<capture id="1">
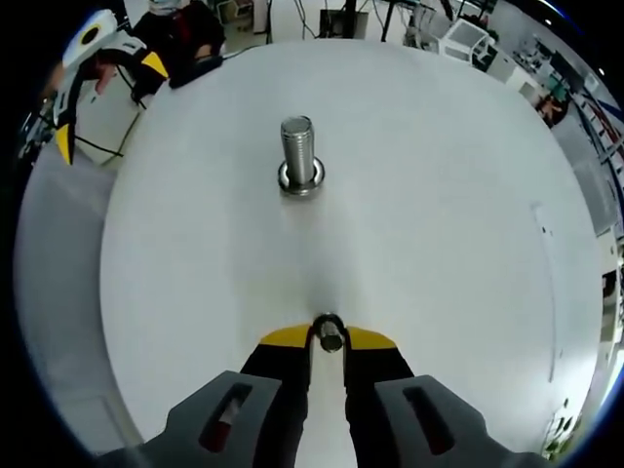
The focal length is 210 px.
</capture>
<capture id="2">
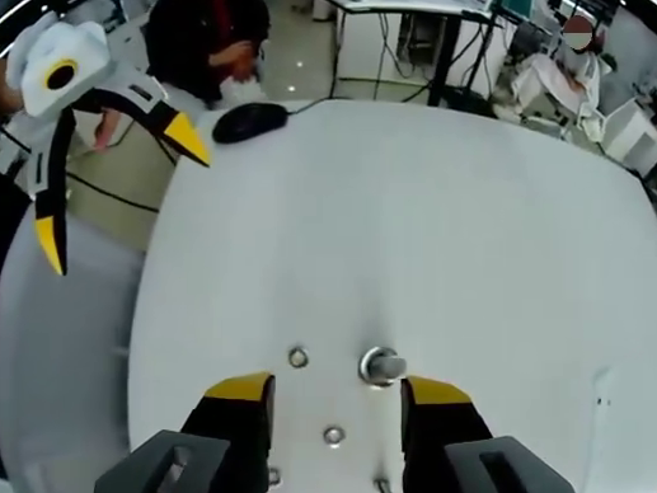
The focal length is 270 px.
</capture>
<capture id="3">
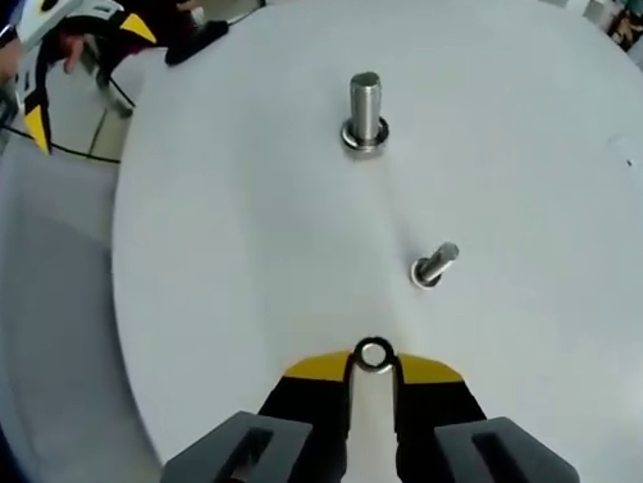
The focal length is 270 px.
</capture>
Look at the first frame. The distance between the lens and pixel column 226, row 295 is 14 centimeters.
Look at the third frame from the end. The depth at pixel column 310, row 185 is 15 centimeters.
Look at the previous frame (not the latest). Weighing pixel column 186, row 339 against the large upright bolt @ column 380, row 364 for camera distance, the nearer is the large upright bolt @ column 380, row 364.
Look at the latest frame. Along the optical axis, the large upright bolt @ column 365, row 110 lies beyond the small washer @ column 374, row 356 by 4 centimeters.
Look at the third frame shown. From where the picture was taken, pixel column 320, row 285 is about 17 centimeters away.
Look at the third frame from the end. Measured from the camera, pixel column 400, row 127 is 20 centimeters away.
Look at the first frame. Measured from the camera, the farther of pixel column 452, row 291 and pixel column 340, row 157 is pixel column 340, row 157.
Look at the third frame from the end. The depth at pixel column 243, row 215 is 16 centimeters.
